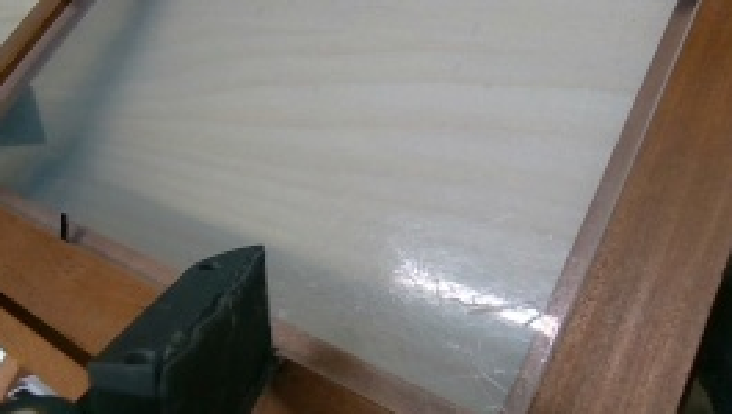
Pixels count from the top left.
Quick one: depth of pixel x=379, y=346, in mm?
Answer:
Depth: 148 millimetres.
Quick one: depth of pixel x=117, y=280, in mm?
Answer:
Depth: 137 millimetres.
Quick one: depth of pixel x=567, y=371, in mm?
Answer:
Depth: 81 millimetres.
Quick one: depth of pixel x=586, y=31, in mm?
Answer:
Depth: 148 millimetres.
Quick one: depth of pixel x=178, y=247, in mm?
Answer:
Depth: 202 millimetres.
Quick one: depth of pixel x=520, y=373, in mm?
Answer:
Depth: 126 millimetres.
